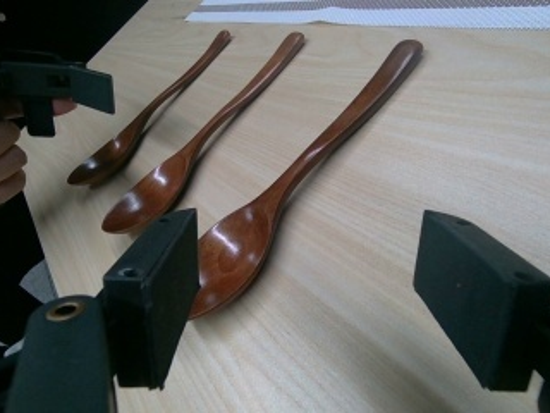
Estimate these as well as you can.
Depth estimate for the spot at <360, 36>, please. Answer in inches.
9.1 inches
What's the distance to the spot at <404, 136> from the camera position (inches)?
6.7 inches
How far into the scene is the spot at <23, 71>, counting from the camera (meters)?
0.236 meters
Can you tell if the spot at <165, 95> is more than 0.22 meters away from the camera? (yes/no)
Yes
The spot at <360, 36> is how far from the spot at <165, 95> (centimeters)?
16.5 centimeters
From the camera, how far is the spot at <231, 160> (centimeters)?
22.7 centimeters
